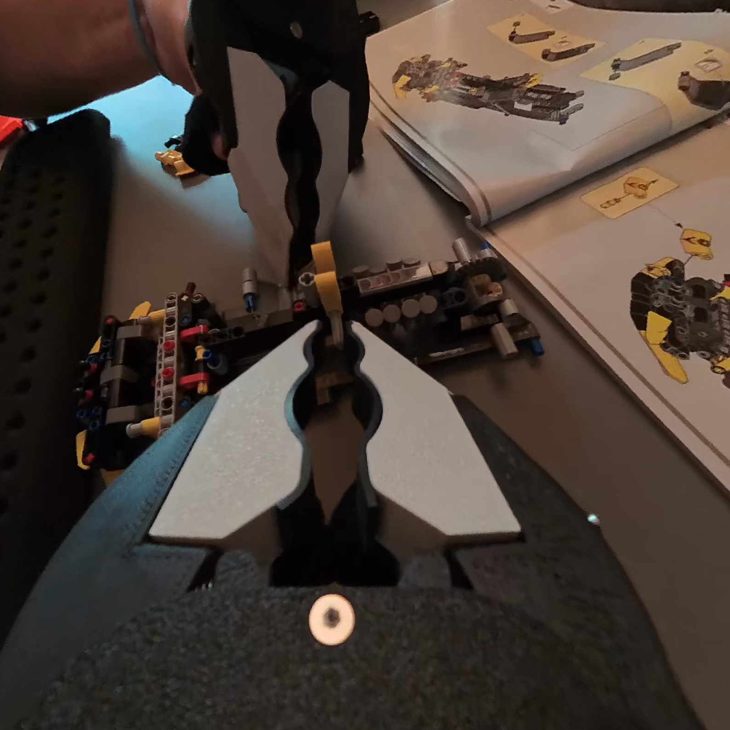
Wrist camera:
Give me the depth of the point at (573, 423).
A. 8.3 cm B. 17.0 cm C. 4.0 cm D. 2.0 cm
B.
Let me know the depth of the point at (375, 185).
A. 25.8 cm B. 16.7 cm
A.
How far away from the viewer does the point at (262, 324) sit?
A. 32.5 cm B. 17.3 cm
B.
